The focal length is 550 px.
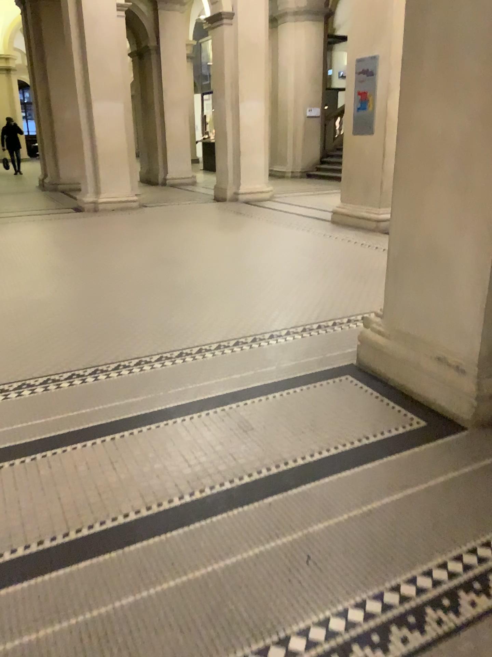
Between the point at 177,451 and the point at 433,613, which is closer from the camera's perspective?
the point at 433,613

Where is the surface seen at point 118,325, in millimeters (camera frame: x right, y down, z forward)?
(-866, 32, 3717)

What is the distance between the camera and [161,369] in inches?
120

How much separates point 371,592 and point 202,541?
0.54m

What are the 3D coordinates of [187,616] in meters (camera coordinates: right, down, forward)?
(-0.16, 0.79, 1.47)

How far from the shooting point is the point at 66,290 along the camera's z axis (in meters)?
4.52

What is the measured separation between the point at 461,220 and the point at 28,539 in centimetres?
207

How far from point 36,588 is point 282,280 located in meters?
3.51

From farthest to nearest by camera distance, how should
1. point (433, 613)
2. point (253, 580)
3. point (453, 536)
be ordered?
point (453, 536)
point (253, 580)
point (433, 613)

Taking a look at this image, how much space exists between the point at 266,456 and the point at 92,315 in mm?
2159

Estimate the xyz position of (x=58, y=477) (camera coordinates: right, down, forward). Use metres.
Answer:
(-0.71, 0.59, 2.08)

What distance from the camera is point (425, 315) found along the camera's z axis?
262cm

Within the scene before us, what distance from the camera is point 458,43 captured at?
86.3 inches

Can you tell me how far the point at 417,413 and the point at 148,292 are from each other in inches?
101

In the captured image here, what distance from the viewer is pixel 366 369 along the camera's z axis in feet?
9.86

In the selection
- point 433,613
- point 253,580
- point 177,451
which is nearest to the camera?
point 433,613

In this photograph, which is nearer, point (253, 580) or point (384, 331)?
point (253, 580)

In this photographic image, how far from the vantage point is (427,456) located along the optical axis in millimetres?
2188

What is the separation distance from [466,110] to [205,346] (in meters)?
1.92

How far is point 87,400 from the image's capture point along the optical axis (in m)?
2.69

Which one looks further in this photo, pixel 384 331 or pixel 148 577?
pixel 384 331

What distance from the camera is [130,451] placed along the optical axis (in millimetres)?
2250

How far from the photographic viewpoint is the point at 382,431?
2396 millimetres
